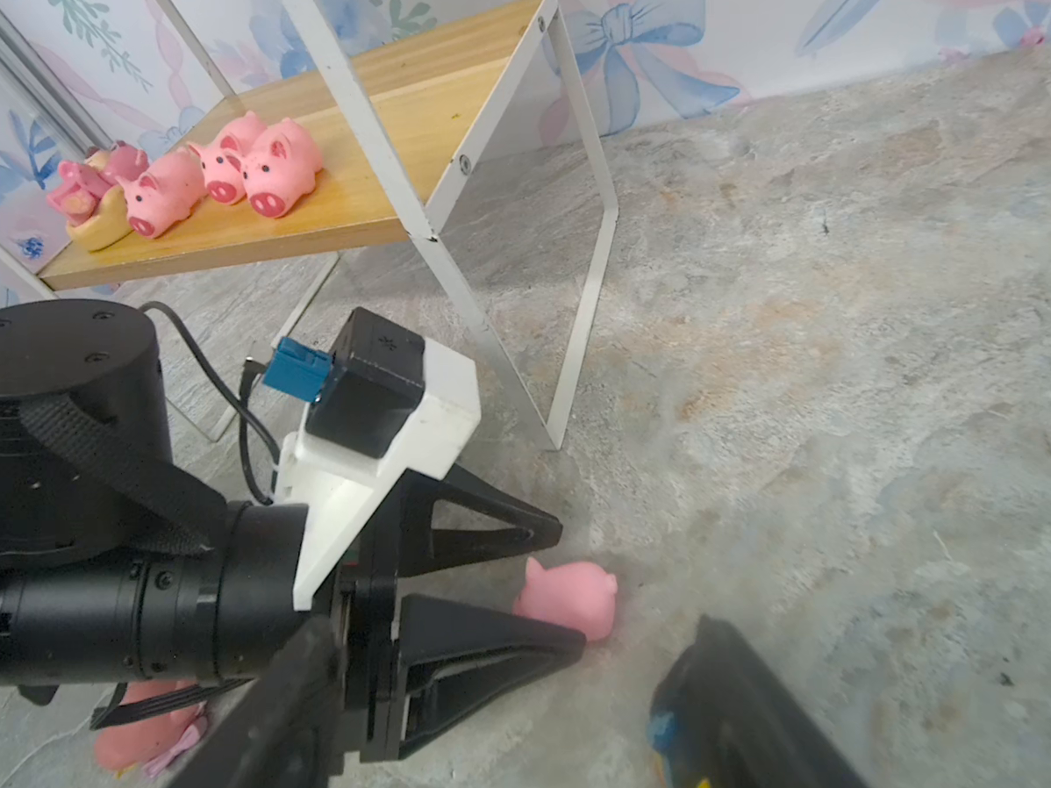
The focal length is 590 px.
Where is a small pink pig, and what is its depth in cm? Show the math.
Location: (569, 595)
Endpoints: (525, 582), (614, 608)
Size in pixels = sqrt((614 - 525)**2 + (608 - 582)**2) = 93 px
Real size ~ 3.8 cm
Depth = focal length * real size / size in pixels = 590 * 3.8 / 93 = 24.1 cm
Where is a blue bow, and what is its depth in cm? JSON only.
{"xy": [662, 17], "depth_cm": 49.4}
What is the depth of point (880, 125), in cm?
41.2
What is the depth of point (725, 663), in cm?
8.2
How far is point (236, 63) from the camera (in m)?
0.644
